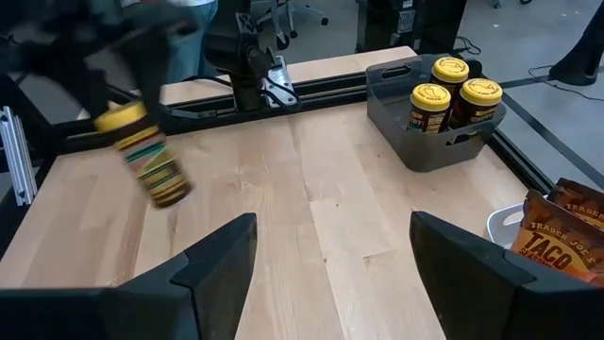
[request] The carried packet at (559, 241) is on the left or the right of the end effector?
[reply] Right.
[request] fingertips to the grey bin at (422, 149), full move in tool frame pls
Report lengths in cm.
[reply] Right 15.4cm, then down 6.5cm, then forward 31.1cm.
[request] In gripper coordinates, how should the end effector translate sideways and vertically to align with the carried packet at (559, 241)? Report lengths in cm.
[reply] Right 21.1cm, then down 9.4cm.
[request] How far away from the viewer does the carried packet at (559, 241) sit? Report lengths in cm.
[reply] 26.2cm.
